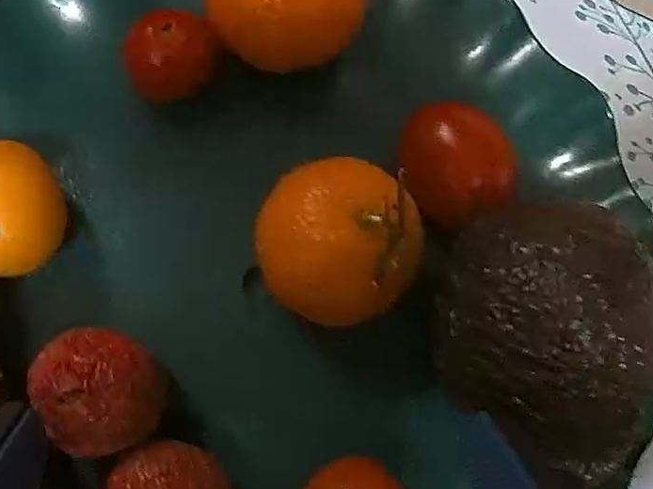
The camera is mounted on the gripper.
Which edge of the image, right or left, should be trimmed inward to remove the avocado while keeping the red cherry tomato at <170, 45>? right
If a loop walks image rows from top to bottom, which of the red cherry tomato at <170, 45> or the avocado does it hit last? the avocado
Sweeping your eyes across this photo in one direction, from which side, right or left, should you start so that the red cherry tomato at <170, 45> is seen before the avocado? left
